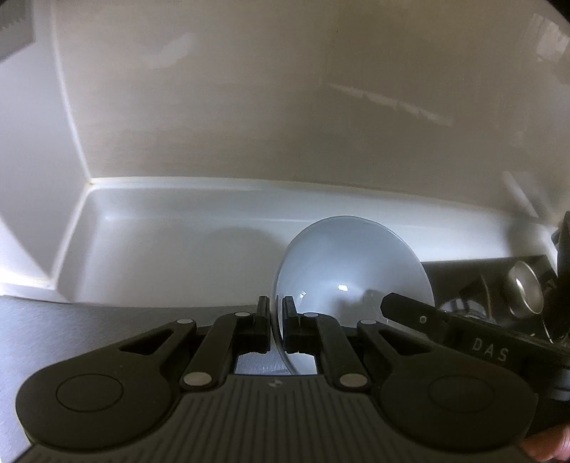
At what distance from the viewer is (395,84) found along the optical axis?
0.220m

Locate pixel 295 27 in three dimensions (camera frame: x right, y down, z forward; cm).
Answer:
(0.6, -18.7, 16.9)

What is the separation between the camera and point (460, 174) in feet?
1.105

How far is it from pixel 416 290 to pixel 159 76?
0.953 ft

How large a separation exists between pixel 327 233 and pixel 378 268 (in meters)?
0.053

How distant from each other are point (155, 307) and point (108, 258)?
0.102 m

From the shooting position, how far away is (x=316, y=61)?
0.652 feet

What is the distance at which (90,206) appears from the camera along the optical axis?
28.0cm

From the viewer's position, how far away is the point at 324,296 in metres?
0.200

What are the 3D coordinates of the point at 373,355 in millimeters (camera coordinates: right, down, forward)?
(27, 35, 77)

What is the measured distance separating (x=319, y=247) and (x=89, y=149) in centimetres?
29.0

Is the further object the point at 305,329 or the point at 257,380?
the point at 305,329

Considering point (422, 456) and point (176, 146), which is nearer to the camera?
point (422, 456)

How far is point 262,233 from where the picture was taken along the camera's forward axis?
0.365m

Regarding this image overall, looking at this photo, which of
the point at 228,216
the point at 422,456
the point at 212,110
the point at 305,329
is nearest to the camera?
the point at 422,456

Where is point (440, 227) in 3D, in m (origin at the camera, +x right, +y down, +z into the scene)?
(0.276, -0.036, 0.427)

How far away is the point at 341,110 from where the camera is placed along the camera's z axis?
24.8cm

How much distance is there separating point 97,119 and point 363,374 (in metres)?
0.322

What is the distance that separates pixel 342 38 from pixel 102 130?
0.876 ft

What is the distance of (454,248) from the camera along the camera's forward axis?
0.414 metres

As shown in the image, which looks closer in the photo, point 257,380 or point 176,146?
point 257,380

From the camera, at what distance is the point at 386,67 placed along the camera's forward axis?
204 mm

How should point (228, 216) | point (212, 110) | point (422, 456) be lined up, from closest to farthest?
point (422, 456), point (212, 110), point (228, 216)
